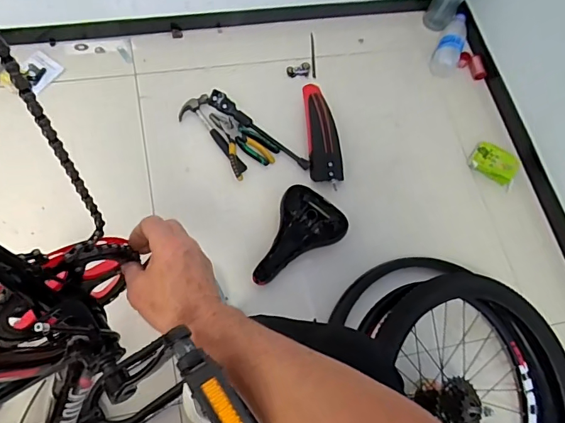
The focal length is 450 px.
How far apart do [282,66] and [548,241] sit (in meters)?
0.77

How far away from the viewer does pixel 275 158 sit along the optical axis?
3.501ft

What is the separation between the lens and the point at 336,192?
1.04 meters

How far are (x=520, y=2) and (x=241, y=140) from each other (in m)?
0.68

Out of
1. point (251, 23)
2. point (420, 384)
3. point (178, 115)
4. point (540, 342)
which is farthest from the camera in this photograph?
point (251, 23)

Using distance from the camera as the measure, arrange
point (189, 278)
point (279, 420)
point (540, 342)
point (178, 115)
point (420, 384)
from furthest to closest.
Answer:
point (178, 115)
point (540, 342)
point (420, 384)
point (189, 278)
point (279, 420)

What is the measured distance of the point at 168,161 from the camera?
102.5 centimetres

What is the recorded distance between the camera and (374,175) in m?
1.11

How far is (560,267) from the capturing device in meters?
1.09

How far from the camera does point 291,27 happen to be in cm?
122.2

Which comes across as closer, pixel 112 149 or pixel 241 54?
pixel 112 149

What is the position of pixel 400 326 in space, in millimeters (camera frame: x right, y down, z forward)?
(207, 205, 805)

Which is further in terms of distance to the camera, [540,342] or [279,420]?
[540,342]

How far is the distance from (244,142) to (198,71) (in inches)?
9.20

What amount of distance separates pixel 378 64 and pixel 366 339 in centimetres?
73.7

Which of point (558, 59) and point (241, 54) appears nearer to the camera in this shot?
point (558, 59)

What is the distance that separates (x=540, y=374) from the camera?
94.2 cm

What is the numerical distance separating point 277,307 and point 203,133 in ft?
1.45

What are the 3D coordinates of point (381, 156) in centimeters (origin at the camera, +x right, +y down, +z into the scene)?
(24.0, -13.4, 112.8)

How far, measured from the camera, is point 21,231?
0.91 metres

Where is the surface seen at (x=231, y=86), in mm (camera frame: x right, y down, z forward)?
(-128, -310, 1114)

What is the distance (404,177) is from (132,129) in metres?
0.67

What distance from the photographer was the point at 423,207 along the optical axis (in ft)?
3.65
